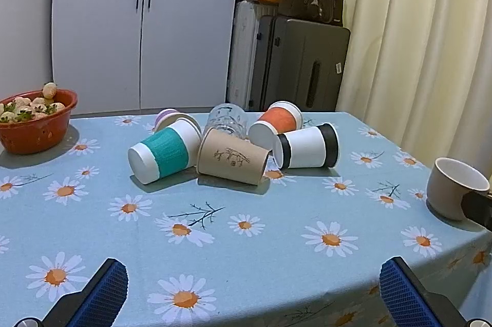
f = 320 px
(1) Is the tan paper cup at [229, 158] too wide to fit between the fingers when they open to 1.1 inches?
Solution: Yes.
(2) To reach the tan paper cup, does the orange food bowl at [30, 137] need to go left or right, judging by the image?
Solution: Right.
